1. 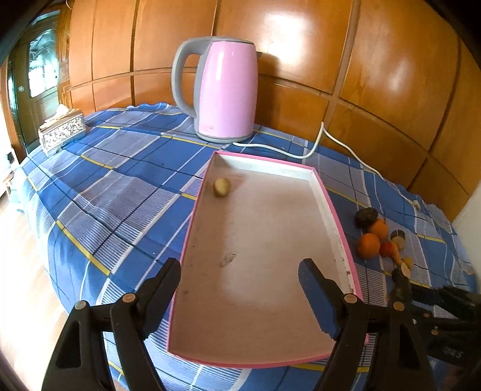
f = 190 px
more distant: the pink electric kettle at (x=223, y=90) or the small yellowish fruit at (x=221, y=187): the pink electric kettle
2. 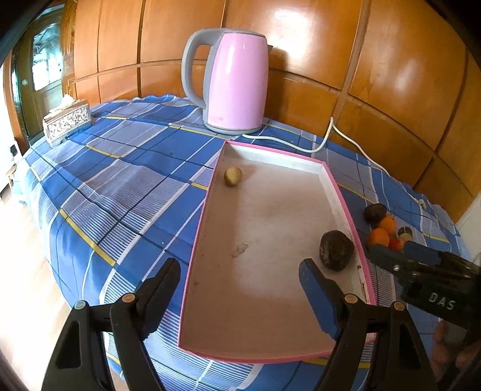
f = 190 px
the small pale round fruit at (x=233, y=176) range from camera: 0.25 m
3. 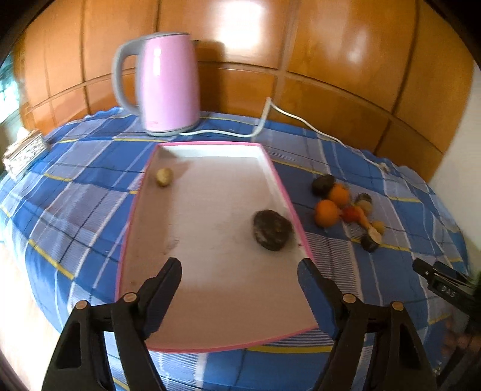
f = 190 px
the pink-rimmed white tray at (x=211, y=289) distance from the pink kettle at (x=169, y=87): 0.36 m
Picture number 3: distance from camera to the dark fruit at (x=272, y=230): 0.19 m
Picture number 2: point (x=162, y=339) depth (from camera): 0.12 m
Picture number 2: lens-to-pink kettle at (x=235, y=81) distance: 0.30 m
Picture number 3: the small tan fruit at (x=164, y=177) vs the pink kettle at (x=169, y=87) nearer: the small tan fruit
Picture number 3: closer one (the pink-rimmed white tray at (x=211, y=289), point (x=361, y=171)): the pink-rimmed white tray at (x=211, y=289)
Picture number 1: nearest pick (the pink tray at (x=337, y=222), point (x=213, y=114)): the pink tray at (x=337, y=222)
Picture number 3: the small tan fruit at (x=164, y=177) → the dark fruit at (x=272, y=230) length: 0.16 m
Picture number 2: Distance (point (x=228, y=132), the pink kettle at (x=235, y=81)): 0.11 m
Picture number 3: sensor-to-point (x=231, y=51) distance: 0.36 m
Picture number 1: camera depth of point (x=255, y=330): 0.15 m
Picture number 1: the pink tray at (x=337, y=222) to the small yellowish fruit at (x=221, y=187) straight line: 0.17 m
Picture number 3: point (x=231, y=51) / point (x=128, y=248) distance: 0.52 m
